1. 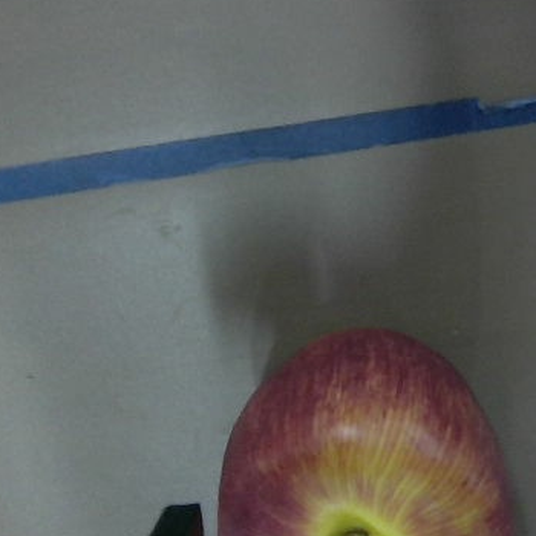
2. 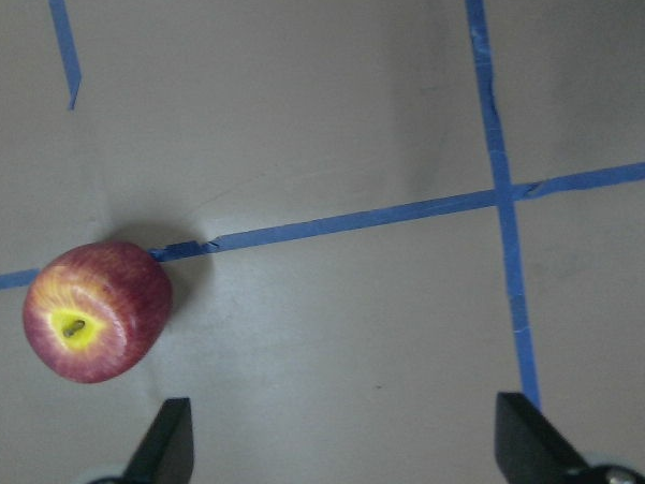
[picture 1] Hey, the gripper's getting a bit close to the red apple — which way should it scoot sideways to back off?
Right.
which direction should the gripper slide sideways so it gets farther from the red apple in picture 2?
Right.
